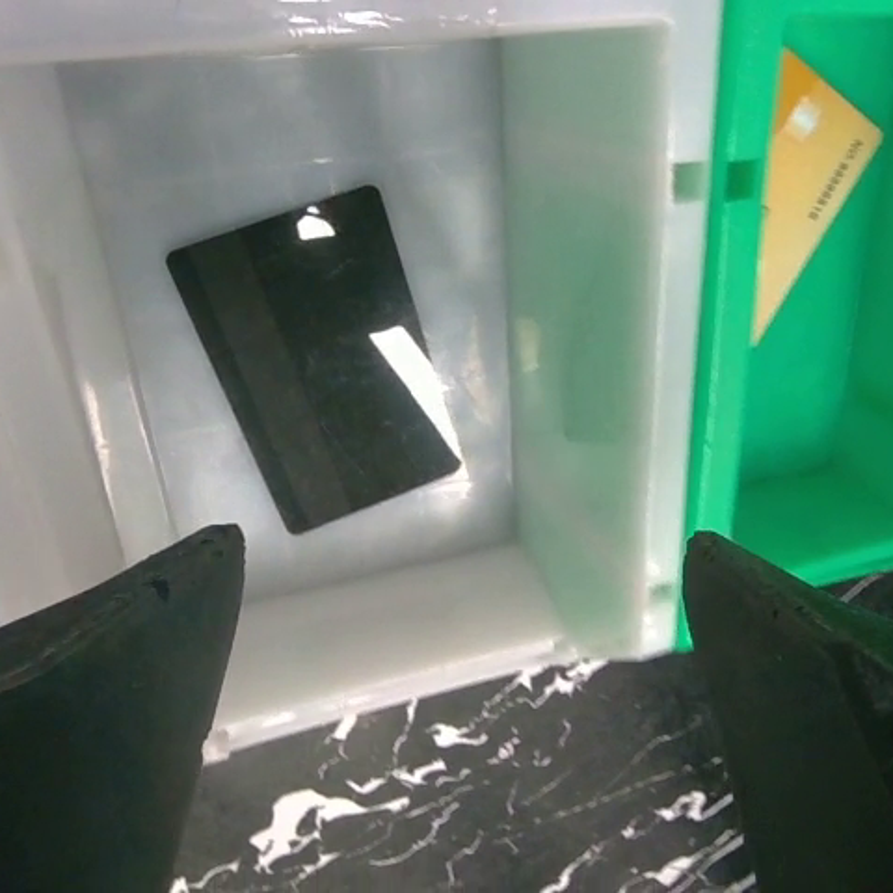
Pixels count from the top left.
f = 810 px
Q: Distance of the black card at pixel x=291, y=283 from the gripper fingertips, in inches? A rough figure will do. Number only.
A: 3
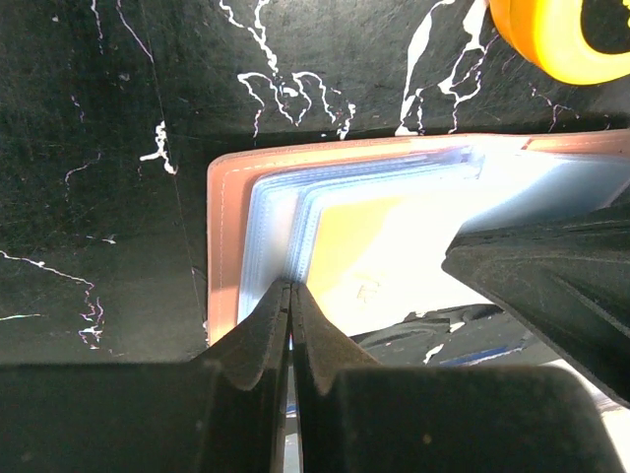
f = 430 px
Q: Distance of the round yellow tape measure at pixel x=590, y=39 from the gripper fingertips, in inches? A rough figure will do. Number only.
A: 4
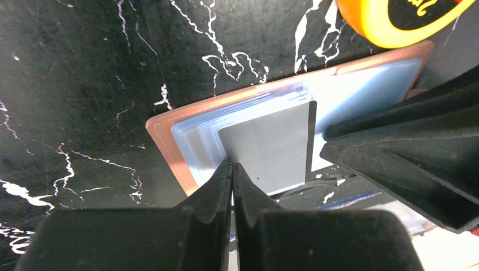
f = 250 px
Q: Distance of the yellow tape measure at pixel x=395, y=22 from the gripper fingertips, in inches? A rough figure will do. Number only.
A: 4
